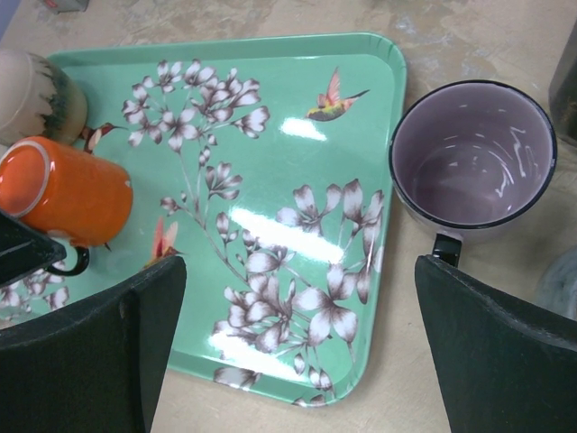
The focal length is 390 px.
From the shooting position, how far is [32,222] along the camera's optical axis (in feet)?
1.084

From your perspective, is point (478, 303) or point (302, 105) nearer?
point (478, 303)

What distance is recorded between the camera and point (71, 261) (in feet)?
1.346

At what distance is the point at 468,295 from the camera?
100 mm

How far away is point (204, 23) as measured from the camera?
427mm

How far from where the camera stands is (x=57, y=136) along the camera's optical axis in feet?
1.391

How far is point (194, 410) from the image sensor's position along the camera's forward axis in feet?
1.095

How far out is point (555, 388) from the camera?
65 mm

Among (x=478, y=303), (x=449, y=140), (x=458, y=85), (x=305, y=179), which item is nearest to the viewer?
(x=478, y=303)

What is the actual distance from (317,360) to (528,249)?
17.6cm

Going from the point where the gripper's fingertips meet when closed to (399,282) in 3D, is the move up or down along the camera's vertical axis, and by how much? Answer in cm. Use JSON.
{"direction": "down", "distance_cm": 3.3}

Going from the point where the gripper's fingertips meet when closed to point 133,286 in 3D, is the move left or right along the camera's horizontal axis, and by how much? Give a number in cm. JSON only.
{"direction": "left", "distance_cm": 4.7}

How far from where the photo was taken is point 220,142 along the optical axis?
37.8 centimetres

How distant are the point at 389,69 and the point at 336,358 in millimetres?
243

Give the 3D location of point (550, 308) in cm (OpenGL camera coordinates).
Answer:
(14.2, -5.0, -20.4)

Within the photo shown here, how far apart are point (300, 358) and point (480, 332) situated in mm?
233

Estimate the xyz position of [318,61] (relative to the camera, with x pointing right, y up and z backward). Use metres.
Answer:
(0.028, 0.142, -0.361)

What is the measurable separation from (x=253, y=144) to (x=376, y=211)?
0.429 ft

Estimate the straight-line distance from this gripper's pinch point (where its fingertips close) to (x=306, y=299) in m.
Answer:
0.173

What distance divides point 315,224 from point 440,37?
19.1 centimetres

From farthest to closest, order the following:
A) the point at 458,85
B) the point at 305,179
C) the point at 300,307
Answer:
the point at 305,179, the point at 300,307, the point at 458,85

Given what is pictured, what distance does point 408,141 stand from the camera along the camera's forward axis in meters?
0.253

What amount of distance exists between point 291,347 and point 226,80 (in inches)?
10.27

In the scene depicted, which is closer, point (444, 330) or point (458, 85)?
point (444, 330)

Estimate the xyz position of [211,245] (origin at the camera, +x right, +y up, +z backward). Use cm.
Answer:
(-6.9, -2.7, -35.7)

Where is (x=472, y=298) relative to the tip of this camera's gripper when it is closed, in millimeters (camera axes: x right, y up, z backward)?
(43, -3, 52)

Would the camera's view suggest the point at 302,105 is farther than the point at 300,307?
Yes
